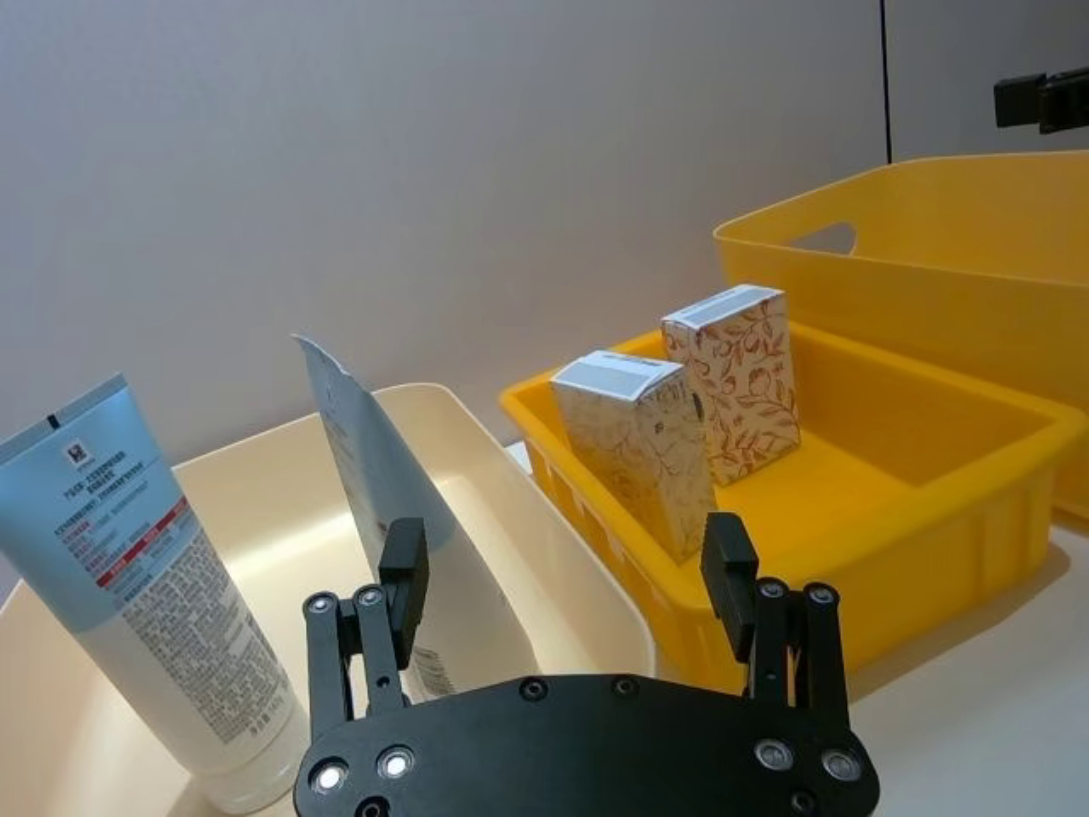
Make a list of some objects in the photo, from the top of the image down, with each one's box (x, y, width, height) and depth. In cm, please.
yellow plastic bin: [715, 151, 374, 368], 49.1 cm
small floral box: [662, 284, 138, 201], 36.2 cm
yellow plastic bin: [500, 323, 589, 368], 23.7 cm
light blue tube: [296, 335, 242, 365], 22.6 cm
small floral box: [551, 351, 164, 211], 30.0 cm
light blue tube: [0, 376, 199, 257], 22.8 cm
cream plastic bin: [0, 385, 657, 432], 45.8 cm

